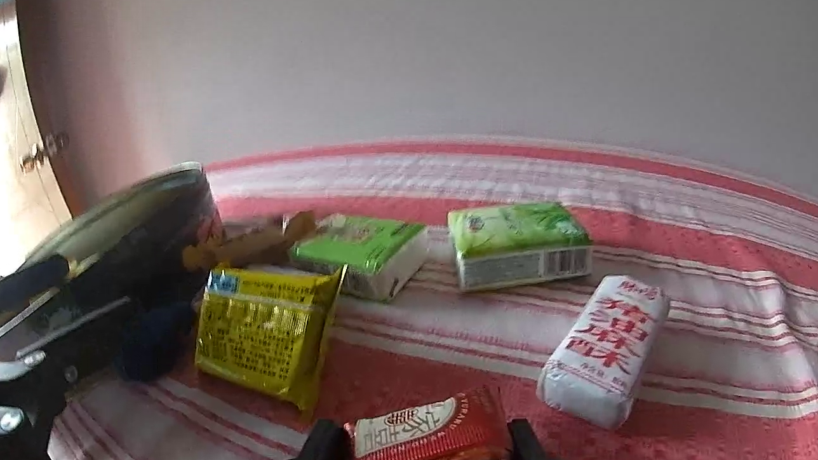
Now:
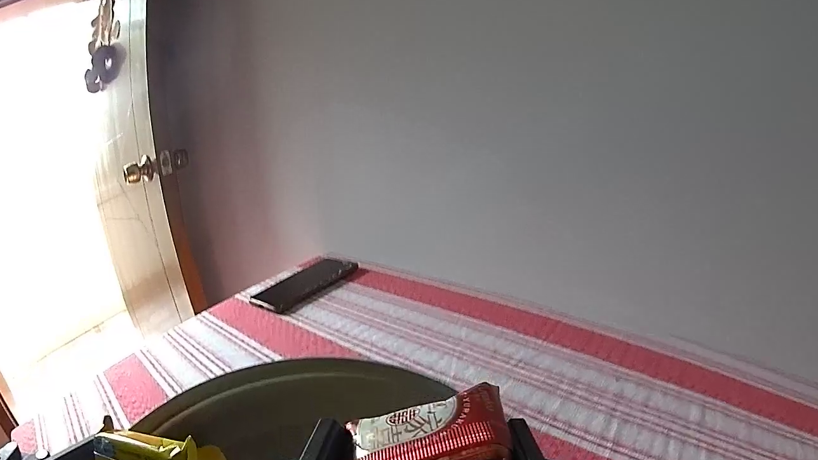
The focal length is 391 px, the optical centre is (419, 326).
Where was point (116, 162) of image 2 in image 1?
[13, 163]
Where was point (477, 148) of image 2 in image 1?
[248, 50]
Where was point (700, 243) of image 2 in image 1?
[412, 53]
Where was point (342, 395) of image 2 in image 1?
[143, 205]
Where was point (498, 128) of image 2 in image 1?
[258, 31]
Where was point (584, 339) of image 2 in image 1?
[336, 150]
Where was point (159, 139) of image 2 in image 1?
[44, 128]
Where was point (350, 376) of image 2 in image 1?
[145, 191]
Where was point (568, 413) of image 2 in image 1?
[296, 184]
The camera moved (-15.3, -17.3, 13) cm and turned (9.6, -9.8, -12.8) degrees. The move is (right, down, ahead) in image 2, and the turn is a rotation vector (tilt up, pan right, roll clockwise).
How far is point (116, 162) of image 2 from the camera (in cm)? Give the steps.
In image 1: (13, 163)
Lens distortion: too large to triangulate
Depth by eye ≈ 76.8 cm
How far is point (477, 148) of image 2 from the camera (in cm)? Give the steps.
In image 1: (248, 50)
Lens distortion: too large to triangulate
Depth by eye ≈ 41.5 cm
